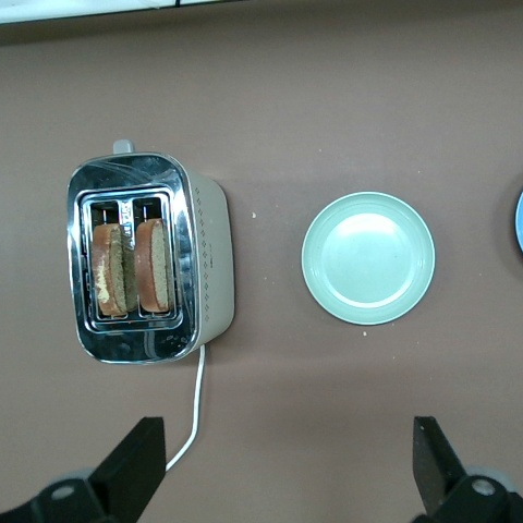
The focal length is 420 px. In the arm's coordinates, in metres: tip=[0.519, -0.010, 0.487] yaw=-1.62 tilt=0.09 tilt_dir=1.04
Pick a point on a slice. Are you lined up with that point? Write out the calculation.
Slice: at (150, 236)
Where the gripper would land: (337, 292)
Gap right in the image ≈ -0.193 m
Gap up in the image ≈ 0.084 m
Image right, in the arm's axes = (cos(yaw), sin(yaw)) = (cos(-1.62), sin(-1.62)) = (-0.049, -0.999)
Image up, in the arm's axes = (-sin(yaw), cos(yaw)) = (0.999, -0.049)
Move = gap right × image right + gap up × image up = -0.193 × (-0.049, -0.999) + 0.084 × (0.999, -0.049) = (0.093, 0.189) m
Goal = tip + move = (0.519, -0.010) + (0.093, 0.189) = (0.612, 0.179) m
Length of the move = √(0.093² + 0.189²) = 0.211 m
Lined up (within 0.02 m)? 0.211 ≥ 0.02, so no
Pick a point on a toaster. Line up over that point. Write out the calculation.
Toaster: at (129, 187)
Where the gripper would land: (337, 292)
Gap right in the image ≈ -0.233 m
Gap up in the image ≈ 0.142 m
Image right, in the arm's axes = (cos(yaw), sin(yaw)) = (cos(-1.62), sin(-1.62)) = (-0.049, -0.999)
Image up, in the arm's axes = (-sin(yaw), cos(yaw)) = (0.999, -0.049)
Move = gap right × image right + gap up × image up = -0.233 × (-0.049, -0.999) + 0.142 × (0.999, -0.049) = (0.153, 0.226) m
Goal = tip + move = (0.519, -0.010) + (0.153, 0.226) = (0.672, 0.216) m
Length of the move = √(0.153² + 0.226²) = 0.273 m
Already lined up (within 0.02 m)? 0.273 ≥ 0.02, so no
